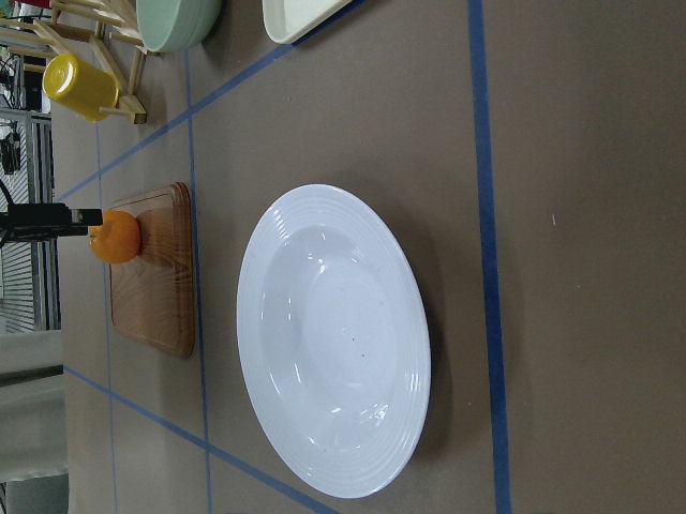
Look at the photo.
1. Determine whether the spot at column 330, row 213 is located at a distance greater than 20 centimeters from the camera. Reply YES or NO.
YES.
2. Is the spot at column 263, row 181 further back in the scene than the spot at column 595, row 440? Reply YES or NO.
YES.
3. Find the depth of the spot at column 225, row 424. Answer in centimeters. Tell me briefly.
55.1 centimeters, roughly.
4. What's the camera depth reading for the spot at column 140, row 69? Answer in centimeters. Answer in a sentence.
I'd say 71.0 centimeters.
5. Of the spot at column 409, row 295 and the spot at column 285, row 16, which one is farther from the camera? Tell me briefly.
Probably the spot at column 285, row 16.
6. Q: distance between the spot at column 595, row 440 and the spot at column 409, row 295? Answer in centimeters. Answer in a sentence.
I get 11.9 centimeters.
